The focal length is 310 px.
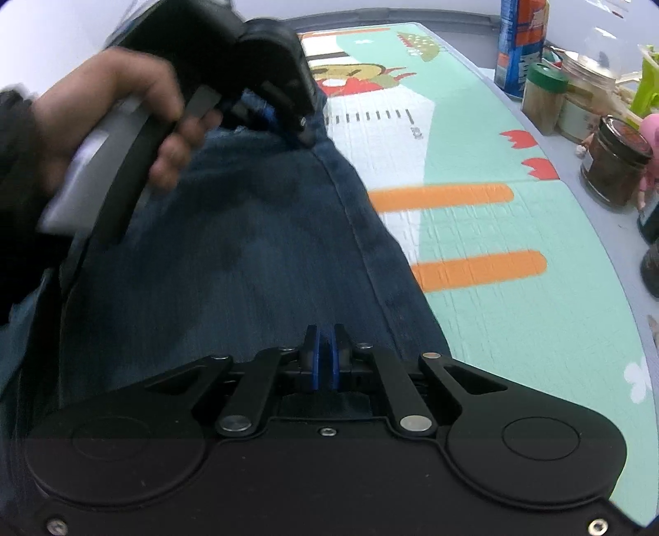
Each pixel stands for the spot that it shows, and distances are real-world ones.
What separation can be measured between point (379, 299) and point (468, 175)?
13.7cm

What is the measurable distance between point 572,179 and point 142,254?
0.369m

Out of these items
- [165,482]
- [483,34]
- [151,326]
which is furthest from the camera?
[483,34]

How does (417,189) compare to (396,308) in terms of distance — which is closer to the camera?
(396,308)

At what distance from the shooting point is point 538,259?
0.573 ft

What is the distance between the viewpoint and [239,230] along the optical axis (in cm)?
20.3

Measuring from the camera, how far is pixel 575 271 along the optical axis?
0.541 feet

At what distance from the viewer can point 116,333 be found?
166 mm

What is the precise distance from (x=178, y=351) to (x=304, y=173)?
0.154 metres

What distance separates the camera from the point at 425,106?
0.979 feet

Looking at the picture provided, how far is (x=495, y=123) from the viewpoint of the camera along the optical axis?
0.878ft

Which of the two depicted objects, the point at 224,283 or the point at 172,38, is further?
the point at 224,283

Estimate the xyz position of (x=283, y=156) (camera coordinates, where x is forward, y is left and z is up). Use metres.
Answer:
(0.243, 0.039, 0.088)

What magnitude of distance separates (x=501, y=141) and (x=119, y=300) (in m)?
0.353

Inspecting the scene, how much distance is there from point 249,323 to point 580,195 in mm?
283

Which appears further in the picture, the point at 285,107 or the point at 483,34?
the point at 483,34

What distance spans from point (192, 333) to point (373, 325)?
102mm

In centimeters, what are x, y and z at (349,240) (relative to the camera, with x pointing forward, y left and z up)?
(19.2, -1.1, 1.4)

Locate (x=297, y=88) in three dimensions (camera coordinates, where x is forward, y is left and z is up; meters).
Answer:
(0.164, 0.020, 0.104)

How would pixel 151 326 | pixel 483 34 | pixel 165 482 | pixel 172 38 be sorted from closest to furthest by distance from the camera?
pixel 165 482
pixel 172 38
pixel 151 326
pixel 483 34

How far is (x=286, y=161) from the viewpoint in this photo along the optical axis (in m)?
0.239

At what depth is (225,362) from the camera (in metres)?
0.083

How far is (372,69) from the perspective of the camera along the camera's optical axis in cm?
37.7
